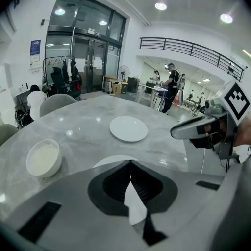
From this vantage point, how far off is the spot at (x=136, y=81)? 11.7 ft
What's the camera depth reading for the spot at (x=104, y=86)? 10.6 ft
What's farther from the viewpoint: the spot at (x=126, y=90) or the spot at (x=62, y=122)? The spot at (x=126, y=90)
Work out how far the spot at (x=136, y=150) is from the camera's viewpoint. 0.7 ft
Not the pixel distance, the real one: how far is the spot at (x=187, y=69) from the spot at (x=126, y=90)? 12.9 ft
Estimate depth: the spot at (x=182, y=64). 8.7 ft
